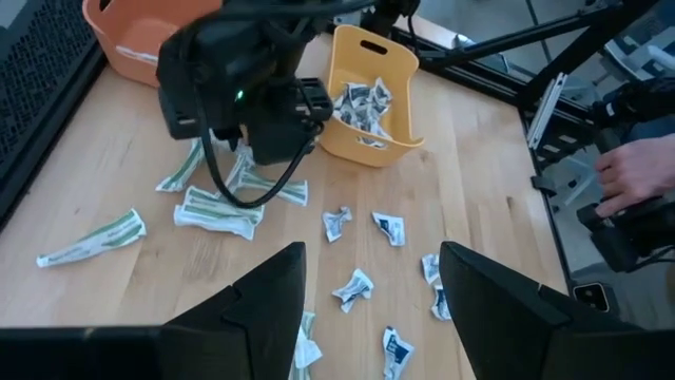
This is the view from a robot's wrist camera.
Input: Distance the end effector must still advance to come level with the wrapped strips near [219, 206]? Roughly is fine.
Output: 10 in.
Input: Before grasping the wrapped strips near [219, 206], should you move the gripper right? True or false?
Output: False.
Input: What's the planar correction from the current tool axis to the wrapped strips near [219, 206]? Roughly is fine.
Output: 6 in to the left, 3 in down.
